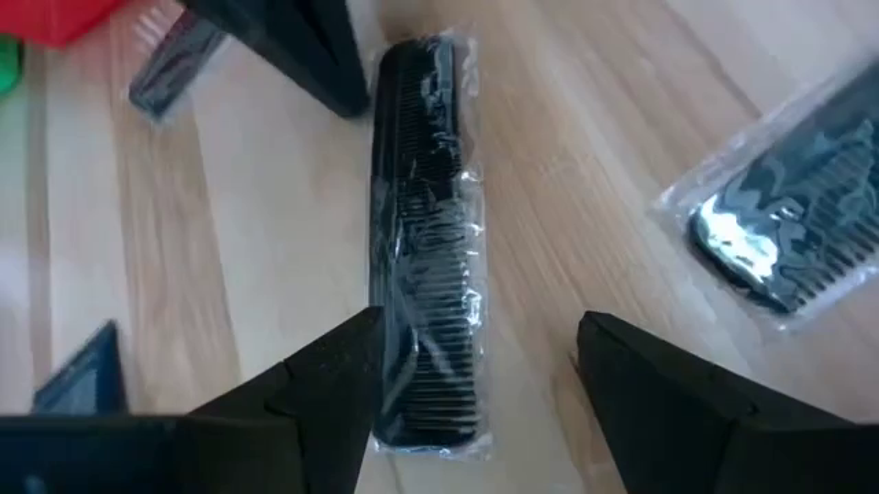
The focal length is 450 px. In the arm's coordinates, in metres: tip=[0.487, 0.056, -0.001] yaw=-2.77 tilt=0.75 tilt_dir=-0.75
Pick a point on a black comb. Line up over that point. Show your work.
Black comb: at (419, 272)
Where the gripper would land: (493, 328)
Gap right in the picture ≈ -0.021 m
Gap up in the picture ≈ 0.017 m
Picture right, in the arm's axes = (cos(yaw), sin(yaw)) = (cos(-2.77), sin(-2.77)) = (-0.932, -0.363)
Picture up, in the arm's axes = (-sin(yaw), cos(yaw)) = (0.363, -0.932)
Move = gap right × picture right + gap up × picture up = -0.021 × (-0.932, -0.363) + 0.017 × (0.363, -0.932) = (0.026, -0.008) m
Target = tip + move = (0.487, 0.056) + (0.026, -0.008) = (0.513, 0.048) m
Length of the move = √(0.026² + (-0.008)²) = 0.027 m
Already lined up (within 0.02 m)? 0.027 ≥ 0.02, so no
